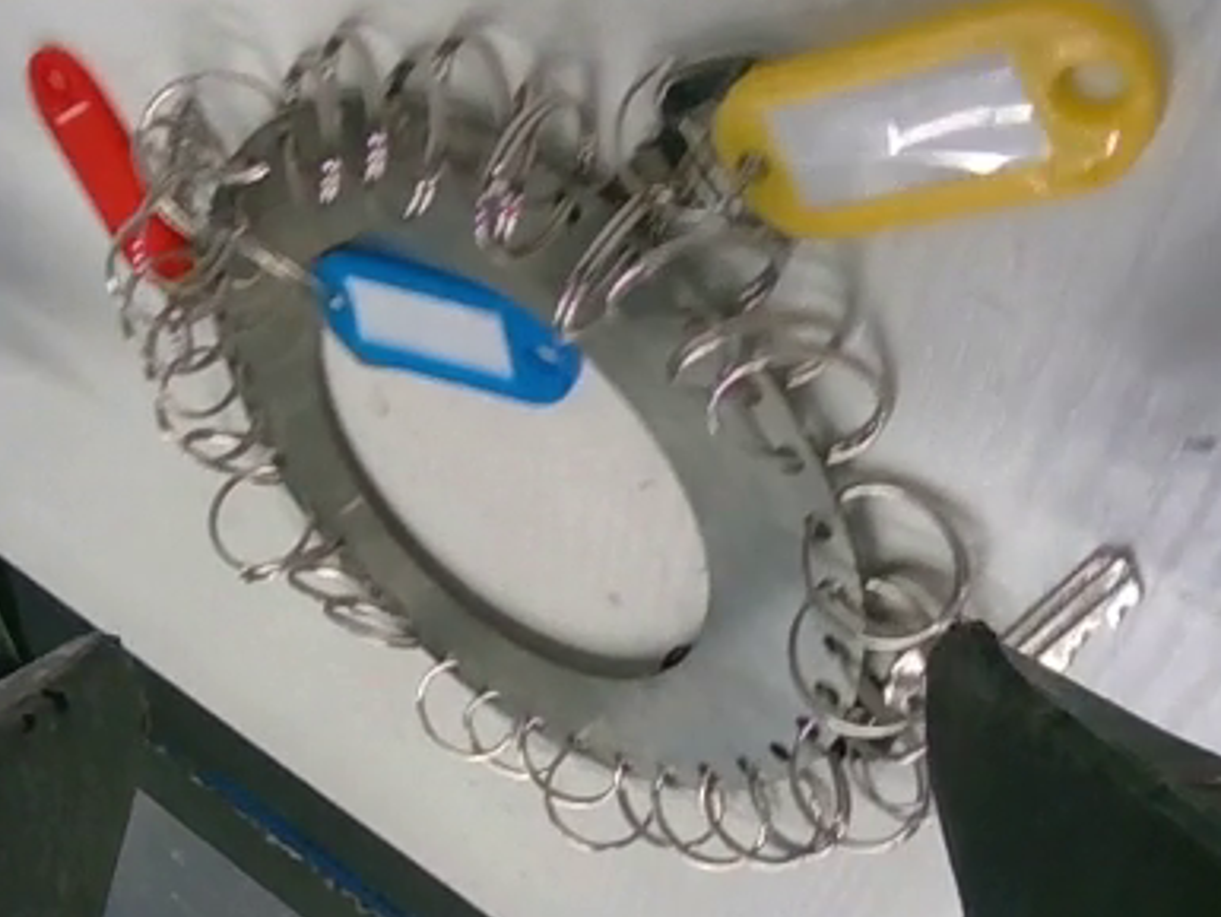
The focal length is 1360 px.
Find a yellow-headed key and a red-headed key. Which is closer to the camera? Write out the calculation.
Yellow-headed key: pixel (937, 106), depth ≈ 14.2 cm
Red-headed key: pixel (84, 134), depth ≈ 24.8 cm
Compare the depths: 14.2 < 24.8
Closer: yellow-headed key
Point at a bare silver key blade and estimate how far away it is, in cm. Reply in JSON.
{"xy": [1070, 617], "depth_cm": 17.5}
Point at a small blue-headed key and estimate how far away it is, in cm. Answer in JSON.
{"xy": [455, 331], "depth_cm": 21.2}
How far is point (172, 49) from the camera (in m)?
0.222
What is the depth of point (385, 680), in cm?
32.4
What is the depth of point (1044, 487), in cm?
16.6
